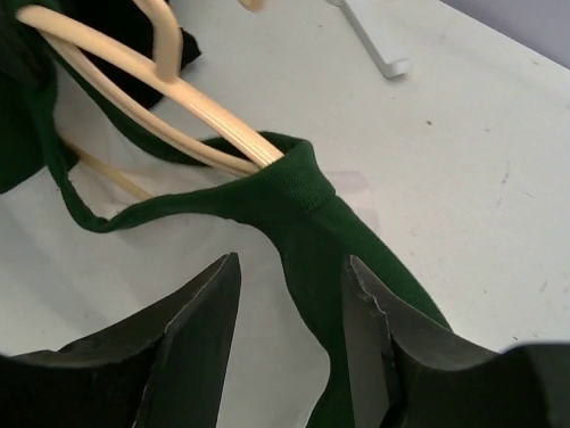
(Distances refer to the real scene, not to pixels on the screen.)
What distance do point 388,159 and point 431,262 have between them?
13.1 cm

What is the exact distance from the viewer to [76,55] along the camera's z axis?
0.647 feet

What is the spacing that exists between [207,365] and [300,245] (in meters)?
0.09

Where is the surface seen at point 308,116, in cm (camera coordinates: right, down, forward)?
(2.9, -11.7, 53.8)

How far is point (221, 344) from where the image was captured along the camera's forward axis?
12.5 centimetres

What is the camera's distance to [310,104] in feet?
1.80

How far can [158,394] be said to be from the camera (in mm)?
71

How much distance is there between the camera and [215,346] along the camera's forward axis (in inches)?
4.60

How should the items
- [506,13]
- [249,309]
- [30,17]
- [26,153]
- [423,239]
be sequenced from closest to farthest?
1. [30,17]
2. [26,153]
3. [249,309]
4. [423,239]
5. [506,13]

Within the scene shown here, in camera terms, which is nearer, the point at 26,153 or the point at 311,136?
the point at 26,153

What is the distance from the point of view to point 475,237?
18.54 inches

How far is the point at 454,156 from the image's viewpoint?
520 mm

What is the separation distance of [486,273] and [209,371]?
1.354ft

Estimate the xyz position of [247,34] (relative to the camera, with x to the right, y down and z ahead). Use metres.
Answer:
(-0.050, -0.240, 0.599)

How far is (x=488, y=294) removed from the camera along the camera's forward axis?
1.449 ft

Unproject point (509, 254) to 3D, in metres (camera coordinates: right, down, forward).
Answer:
(0.240, 0.043, 0.463)

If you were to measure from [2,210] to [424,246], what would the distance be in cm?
43.6

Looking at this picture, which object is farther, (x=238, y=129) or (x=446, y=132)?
(x=446, y=132)

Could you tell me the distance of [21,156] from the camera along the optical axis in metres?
0.27

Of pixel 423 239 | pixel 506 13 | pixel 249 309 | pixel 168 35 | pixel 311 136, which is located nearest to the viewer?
pixel 168 35

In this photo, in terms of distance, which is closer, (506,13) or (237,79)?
(237,79)

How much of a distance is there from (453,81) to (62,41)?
0.51 metres

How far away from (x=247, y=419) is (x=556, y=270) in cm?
35.0
